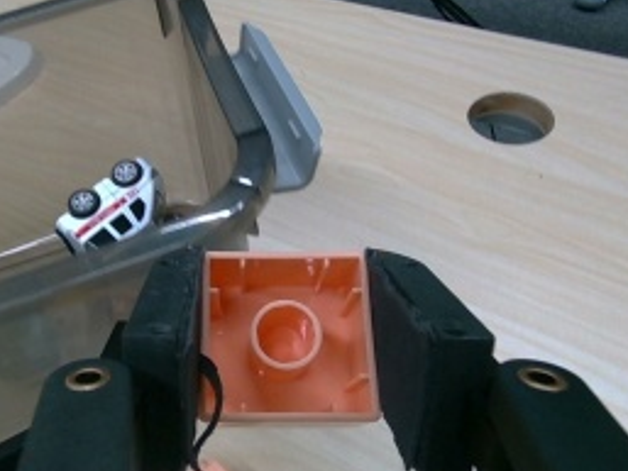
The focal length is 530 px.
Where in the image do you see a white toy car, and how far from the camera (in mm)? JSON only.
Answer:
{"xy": [111, 203], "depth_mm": 266}

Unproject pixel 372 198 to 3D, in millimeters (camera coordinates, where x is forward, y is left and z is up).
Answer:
(318, -33, 21)

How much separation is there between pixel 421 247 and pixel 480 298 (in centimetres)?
4.1

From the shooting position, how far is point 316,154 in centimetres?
18.5

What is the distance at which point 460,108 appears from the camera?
1.189 ft

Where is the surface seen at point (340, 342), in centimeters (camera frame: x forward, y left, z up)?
(9.6, -0.5, -1.9)

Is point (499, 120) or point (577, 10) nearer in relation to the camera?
point (499, 120)

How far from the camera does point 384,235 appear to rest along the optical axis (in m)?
0.302

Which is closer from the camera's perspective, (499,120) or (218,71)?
(218,71)

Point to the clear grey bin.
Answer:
(25, 281)

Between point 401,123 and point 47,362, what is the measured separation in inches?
10.31

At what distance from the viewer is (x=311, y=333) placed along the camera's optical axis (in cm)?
9.2

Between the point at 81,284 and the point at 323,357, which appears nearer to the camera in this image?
the point at 323,357

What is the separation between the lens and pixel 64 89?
258 millimetres

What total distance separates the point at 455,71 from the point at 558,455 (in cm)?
36.3

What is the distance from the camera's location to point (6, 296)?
132 mm

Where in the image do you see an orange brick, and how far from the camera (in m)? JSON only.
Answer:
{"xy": [284, 333], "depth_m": 0.096}

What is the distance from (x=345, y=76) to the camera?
15.40 inches

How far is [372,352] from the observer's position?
0.303 ft

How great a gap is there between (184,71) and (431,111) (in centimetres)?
17.7
